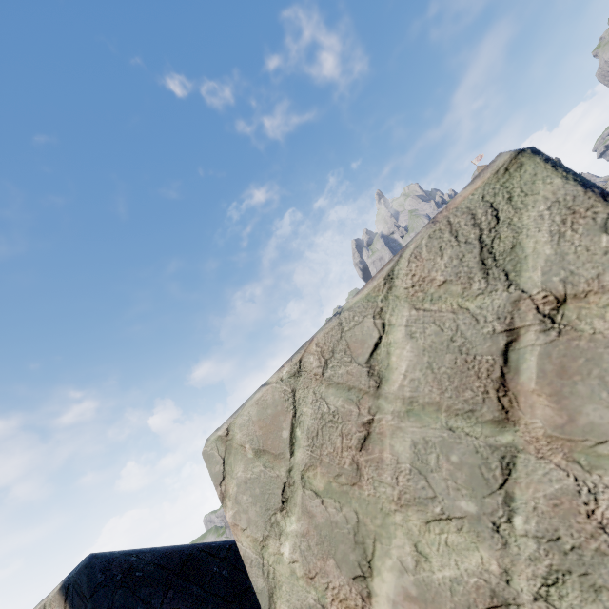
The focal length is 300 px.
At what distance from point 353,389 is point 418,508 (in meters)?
0.29

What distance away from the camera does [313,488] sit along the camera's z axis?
2.77 ft

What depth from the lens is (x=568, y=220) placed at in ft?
1.90

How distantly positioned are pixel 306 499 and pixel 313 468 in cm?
9

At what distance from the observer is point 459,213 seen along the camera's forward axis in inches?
27.1

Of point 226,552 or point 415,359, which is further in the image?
point 226,552

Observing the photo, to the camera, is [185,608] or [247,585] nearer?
[185,608]

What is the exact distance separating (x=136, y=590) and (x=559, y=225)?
2408 mm

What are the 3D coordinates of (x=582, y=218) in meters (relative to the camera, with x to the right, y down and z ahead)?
(0.52, -0.16, 0.57)

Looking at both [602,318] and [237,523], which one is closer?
[602,318]

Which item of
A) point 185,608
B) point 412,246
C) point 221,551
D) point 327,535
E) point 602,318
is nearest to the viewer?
point 602,318

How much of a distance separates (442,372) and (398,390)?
11 cm

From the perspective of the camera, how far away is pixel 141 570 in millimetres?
1689

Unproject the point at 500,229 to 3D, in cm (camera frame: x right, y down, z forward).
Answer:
(41, -16, 64)

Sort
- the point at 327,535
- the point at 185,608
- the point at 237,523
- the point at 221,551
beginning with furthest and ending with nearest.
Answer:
the point at 221,551 → the point at 185,608 → the point at 237,523 → the point at 327,535

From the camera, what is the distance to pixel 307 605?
825mm

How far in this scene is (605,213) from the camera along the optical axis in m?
0.55

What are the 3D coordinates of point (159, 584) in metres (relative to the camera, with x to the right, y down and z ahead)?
(-0.81, 1.56, 1.70)

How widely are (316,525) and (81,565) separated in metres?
1.66

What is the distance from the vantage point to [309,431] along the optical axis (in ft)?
2.84

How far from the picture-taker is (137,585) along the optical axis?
5.37ft

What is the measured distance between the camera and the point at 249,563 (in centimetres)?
95

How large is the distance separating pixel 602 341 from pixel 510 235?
0.25 metres
